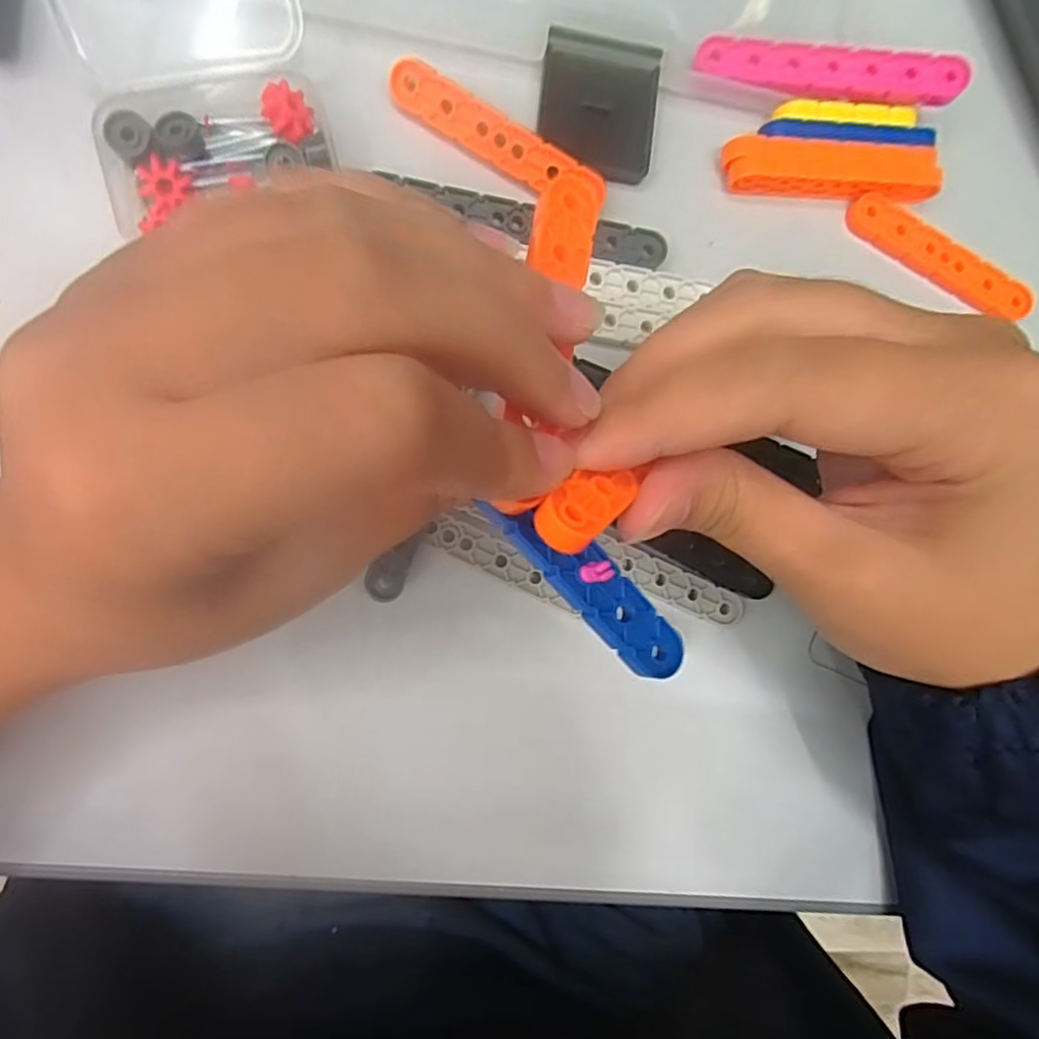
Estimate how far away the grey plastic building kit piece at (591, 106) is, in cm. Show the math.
Edges: (625, 41), (608, 182)
Physical size ≈ 4.6 cm
Apparent size = √((625 − 608)² + (182 − 41)²) = 142 px
Focal length ≈ 640 px
Distance = focal length × physical size ÷ apparent size = 640 × 4.6 ÷ 142 = 20.7 cm
